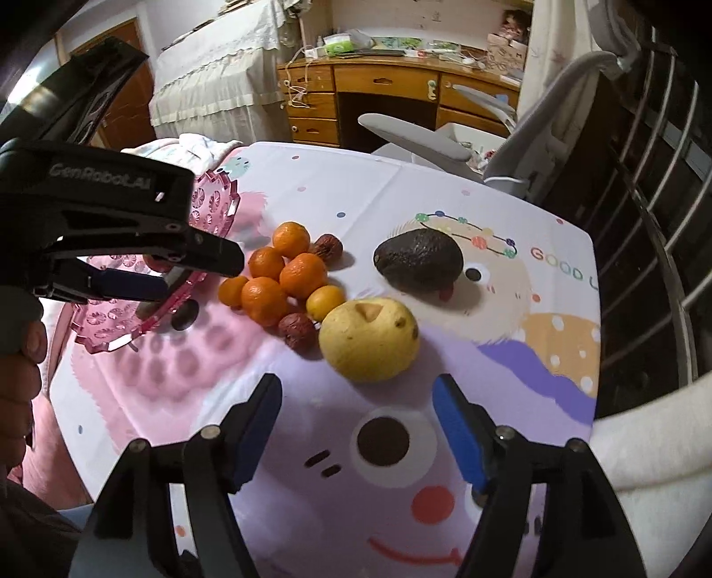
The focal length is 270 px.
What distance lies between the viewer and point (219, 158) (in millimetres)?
689

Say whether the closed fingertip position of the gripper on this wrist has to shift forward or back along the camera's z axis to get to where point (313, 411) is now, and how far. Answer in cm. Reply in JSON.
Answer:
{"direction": "forward", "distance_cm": 8.0}

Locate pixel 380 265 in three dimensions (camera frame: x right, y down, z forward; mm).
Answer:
(21, -39, 254)

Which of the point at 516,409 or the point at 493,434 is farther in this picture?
the point at 516,409

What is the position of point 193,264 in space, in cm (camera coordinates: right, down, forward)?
(-7.5, -1.9, 10.8)

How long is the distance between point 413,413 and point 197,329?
232 millimetres

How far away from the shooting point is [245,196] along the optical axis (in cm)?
37.5

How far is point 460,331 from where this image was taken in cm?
23.8

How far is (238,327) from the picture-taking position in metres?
0.254

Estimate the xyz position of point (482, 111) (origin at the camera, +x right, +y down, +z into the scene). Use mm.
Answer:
(494, -770, 788)

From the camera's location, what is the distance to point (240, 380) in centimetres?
22.5

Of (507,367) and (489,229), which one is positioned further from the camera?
(489,229)

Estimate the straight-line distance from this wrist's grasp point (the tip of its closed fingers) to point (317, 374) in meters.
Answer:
0.105

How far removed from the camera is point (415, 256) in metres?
0.228

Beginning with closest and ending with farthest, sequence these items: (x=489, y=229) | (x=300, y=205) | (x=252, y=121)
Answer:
(x=489, y=229), (x=300, y=205), (x=252, y=121)

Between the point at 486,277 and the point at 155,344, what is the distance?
1.240ft

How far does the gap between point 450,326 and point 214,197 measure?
32.5 cm

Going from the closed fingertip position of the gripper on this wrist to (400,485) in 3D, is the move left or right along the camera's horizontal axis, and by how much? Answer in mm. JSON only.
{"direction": "right", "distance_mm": 32}

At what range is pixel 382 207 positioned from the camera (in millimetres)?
333

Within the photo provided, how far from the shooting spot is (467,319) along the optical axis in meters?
0.244

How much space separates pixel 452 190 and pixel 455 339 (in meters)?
0.233

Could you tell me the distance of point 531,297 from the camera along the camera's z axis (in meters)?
0.251

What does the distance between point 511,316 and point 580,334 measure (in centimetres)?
9.4

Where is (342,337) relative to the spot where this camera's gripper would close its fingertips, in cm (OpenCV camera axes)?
(-1.1, -1.6, 5.1)

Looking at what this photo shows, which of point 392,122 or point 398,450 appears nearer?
point 398,450

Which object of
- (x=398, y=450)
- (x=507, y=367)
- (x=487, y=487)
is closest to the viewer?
(x=487, y=487)
